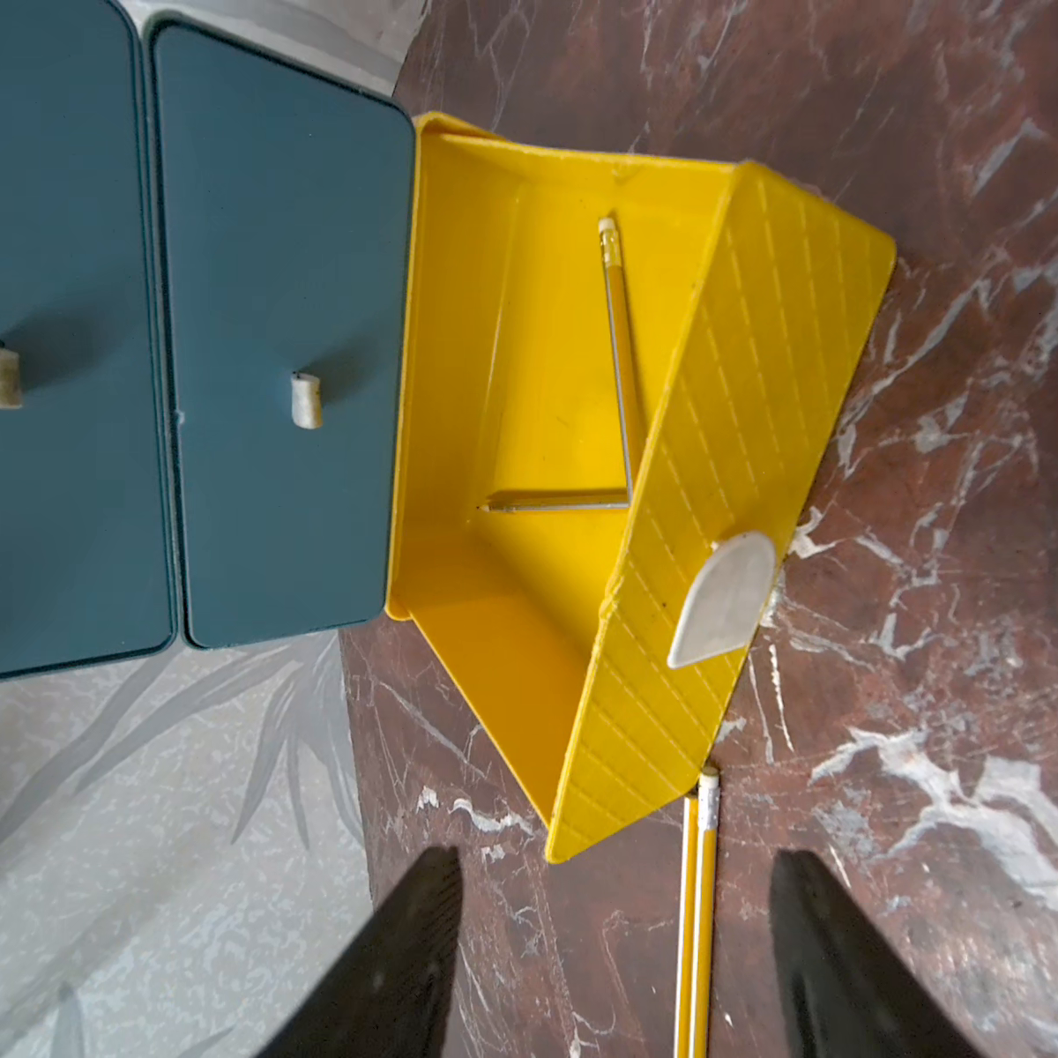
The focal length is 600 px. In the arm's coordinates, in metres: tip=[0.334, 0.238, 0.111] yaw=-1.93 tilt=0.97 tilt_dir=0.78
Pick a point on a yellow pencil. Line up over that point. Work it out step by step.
Yellow pencil: at (712, 777)
Going straight down, the gripper lands at: (933, 710)
Error right in the picture ≈ -0.073 m
Error up in the picture ≈ -0.045 m
Picture right, in the arm's axes = (cos(yaw), sin(yaw)) = (cos(-1.93), sin(-1.93)) = (-0.352, -0.936)
Picture up, in the arm's axes = (-sin(yaw), cos(yaw)) = (0.936, -0.352)
Move = error right × picture right + error up × picture up = -0.073 × (-0.352, -0.936) + (-0.045) × (0.936, -0.352) = (-0.016, 0.084) m
Target = tip + move = (0.334, 0.238) + (-0.016, 0.084) = (0.318, 0.322) m
Distance to move = √((-0.016)² + 0.084²) = 0.086 m
Lined up before moving (within 0.02 m)? 0.086 ≥ 0.02, so no
